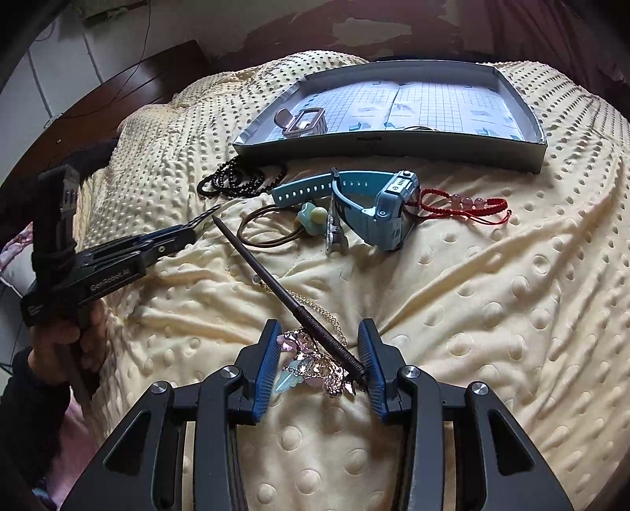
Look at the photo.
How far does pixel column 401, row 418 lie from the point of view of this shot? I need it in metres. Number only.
0.062
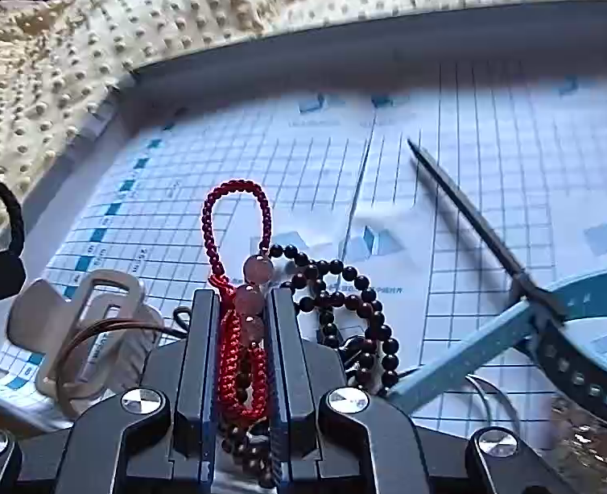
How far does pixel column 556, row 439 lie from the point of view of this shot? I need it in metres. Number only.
0.131
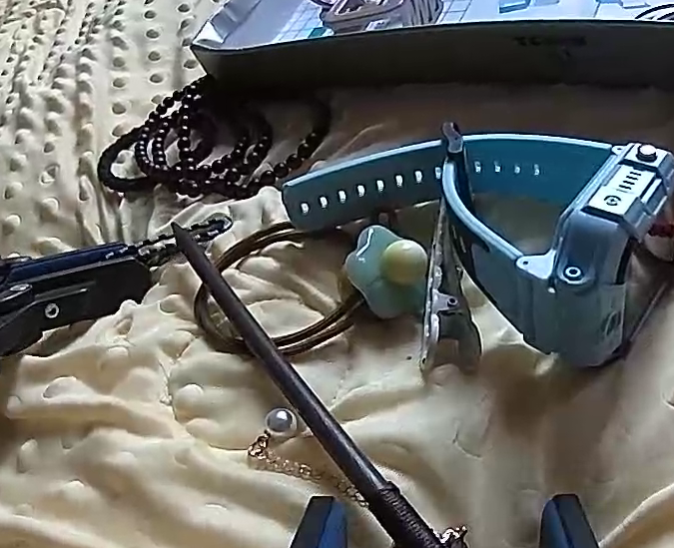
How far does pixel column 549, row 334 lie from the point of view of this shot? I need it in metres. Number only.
0.124
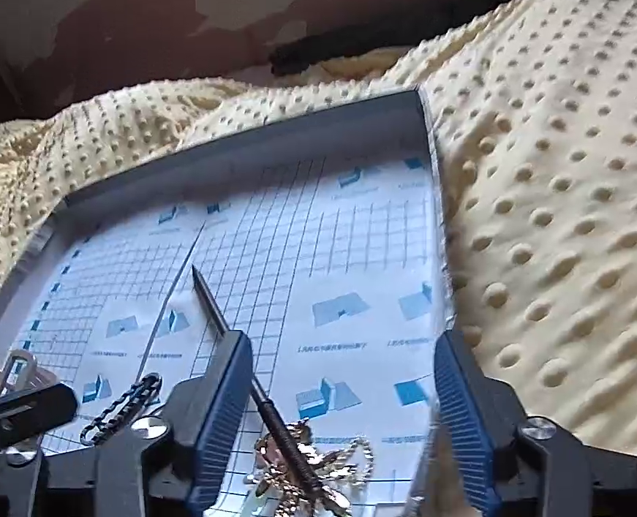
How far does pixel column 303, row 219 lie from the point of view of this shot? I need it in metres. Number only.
0.267
